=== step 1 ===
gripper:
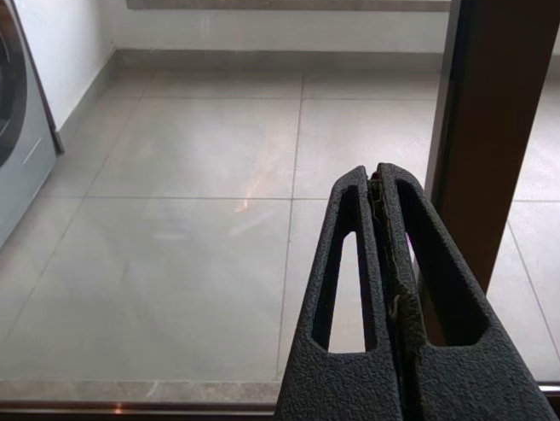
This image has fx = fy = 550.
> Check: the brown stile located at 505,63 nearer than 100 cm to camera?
yep
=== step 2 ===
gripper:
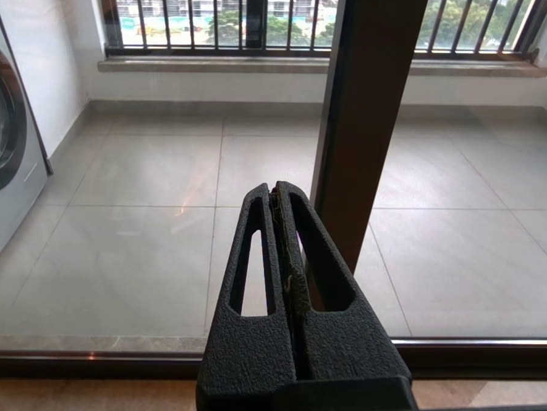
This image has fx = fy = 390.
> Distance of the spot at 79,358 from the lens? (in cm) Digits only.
96
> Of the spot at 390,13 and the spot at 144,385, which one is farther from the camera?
spot at 144,385
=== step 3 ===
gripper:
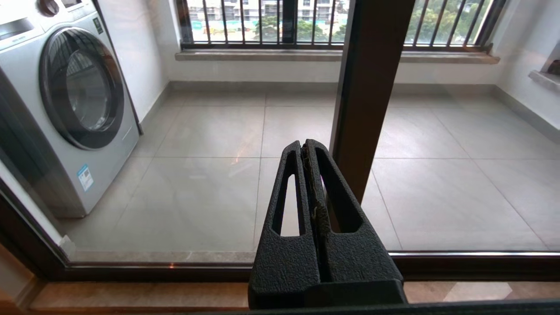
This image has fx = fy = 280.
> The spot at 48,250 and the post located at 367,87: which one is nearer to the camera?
post located at 367,87
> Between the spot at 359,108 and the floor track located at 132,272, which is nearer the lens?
spot at 359,108
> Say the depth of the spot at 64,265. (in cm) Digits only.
102
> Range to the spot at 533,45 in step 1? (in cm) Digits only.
48
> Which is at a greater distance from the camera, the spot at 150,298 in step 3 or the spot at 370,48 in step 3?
spot at 150,298 in step 3
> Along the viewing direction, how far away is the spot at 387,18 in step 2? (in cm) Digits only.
46
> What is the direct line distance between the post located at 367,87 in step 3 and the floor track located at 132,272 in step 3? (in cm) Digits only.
101
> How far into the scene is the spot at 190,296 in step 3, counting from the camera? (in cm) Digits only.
99
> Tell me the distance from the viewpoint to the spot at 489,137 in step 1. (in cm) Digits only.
55
